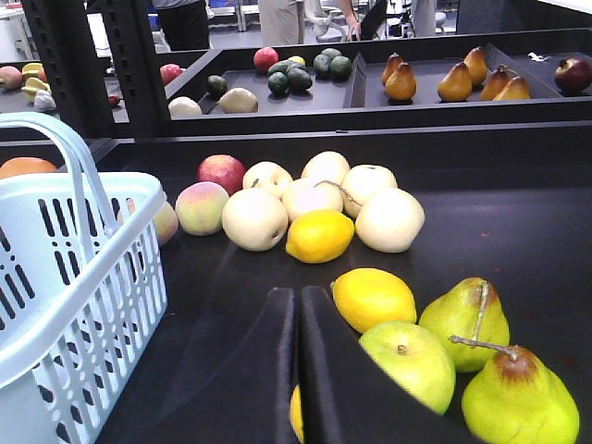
Where along the depth axis is the surface at (x=432, y=128), counting from the camera? I need it in millimeters.

Approx. 775 mm.

the depth at the surface at (x=226, y=389)? I need it in millimeters.

Approx. 72 mm.

Tell me the distance from the viewpoint to the surface at (x=262, y=141). I need it in millimeters.

Approx. 796 mm.

What's the camera-distance offset of the surface at (x=168, y=243) beyond the surface at (x=25, y=330)? I need it in millimeters.

Approx. 146 mm.

How far does the camera sit from the surface at (x=22, y=205)? I need it in millimeters.

Approx. 494 mm.

Estimate, in the real 3D scene, the distance from the surface at (x=168, y=243) to the surface at (x=226, y=389). I need it in millimeters.

Approx. 596 mm.

camera to the surface at (x=386, y=187) distance pls
I need it in millimeters.

Approx. 627 mm.

